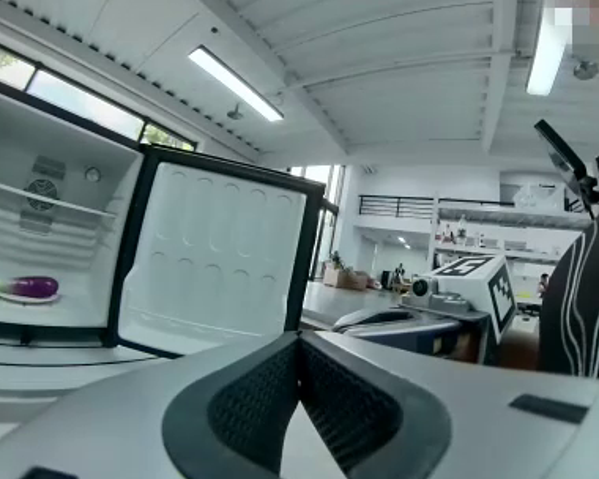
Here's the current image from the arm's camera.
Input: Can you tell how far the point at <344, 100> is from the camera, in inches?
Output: 99.5 in
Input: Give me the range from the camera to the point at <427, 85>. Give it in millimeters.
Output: 1991 mm
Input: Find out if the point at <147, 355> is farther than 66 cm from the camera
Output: no
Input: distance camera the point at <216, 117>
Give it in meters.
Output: 3.406 m
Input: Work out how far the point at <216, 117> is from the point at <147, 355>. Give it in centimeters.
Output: 381.4 cm
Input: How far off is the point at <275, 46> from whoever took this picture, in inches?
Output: 72.8 in
